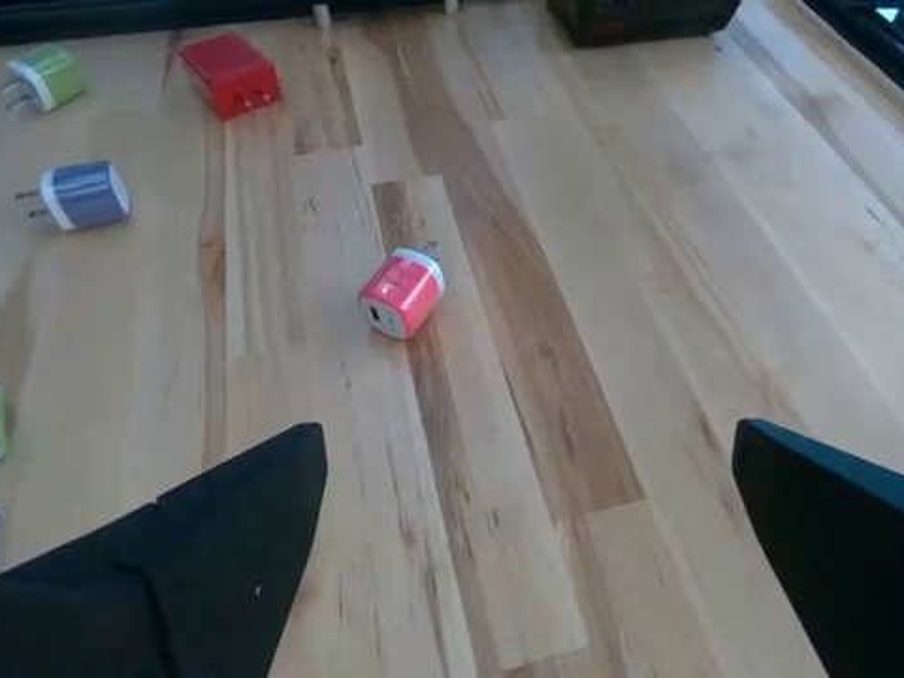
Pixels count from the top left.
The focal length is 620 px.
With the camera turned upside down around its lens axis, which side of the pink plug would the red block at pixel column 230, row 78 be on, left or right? Right
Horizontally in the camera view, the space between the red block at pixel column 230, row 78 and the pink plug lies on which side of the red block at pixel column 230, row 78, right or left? Right
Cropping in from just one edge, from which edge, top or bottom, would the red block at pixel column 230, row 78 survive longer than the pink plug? Bottom
